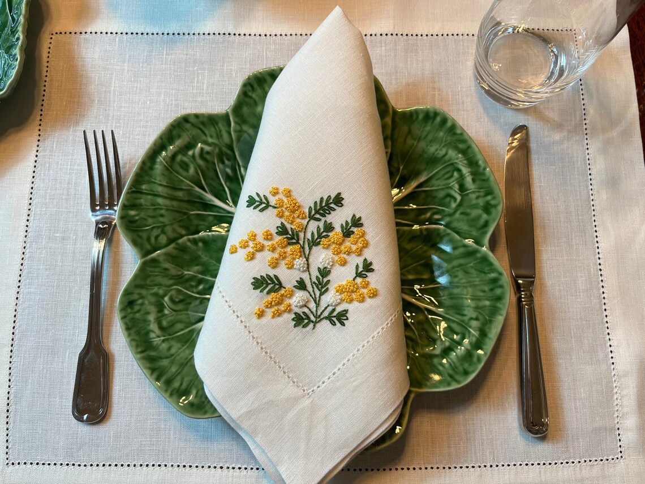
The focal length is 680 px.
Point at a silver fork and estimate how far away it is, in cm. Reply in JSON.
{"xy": [102, 231], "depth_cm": 50.8}
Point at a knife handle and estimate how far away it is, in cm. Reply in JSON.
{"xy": [530, 364], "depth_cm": 48.8}
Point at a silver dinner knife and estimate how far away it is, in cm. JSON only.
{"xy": [524, 279], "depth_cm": 50.4}
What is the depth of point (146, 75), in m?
0.542
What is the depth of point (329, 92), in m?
0.466
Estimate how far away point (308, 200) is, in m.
0.460
